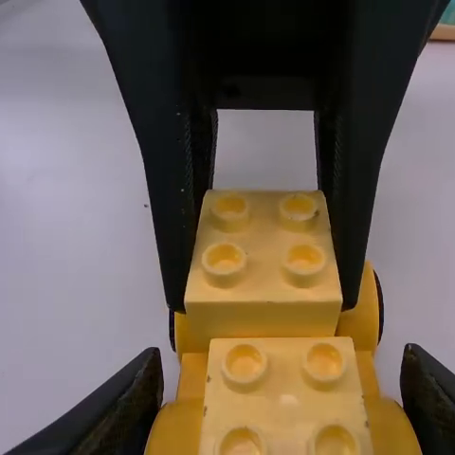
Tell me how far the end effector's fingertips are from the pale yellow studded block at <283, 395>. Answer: Looks like 2.5 cm.
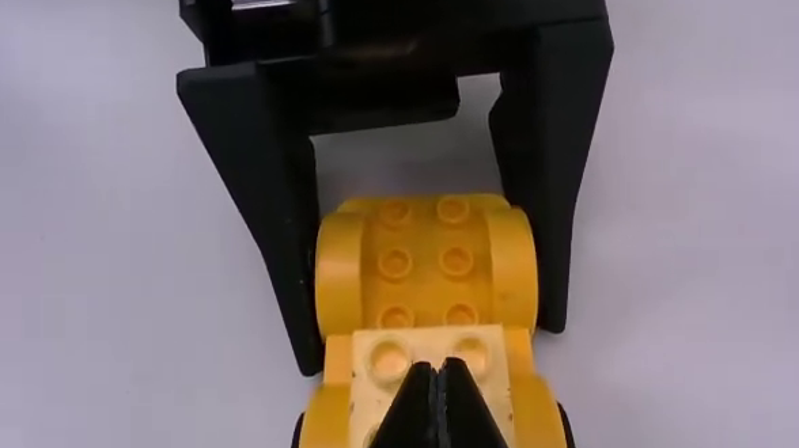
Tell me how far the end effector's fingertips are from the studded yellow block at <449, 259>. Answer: Looks like 4.9 cm.
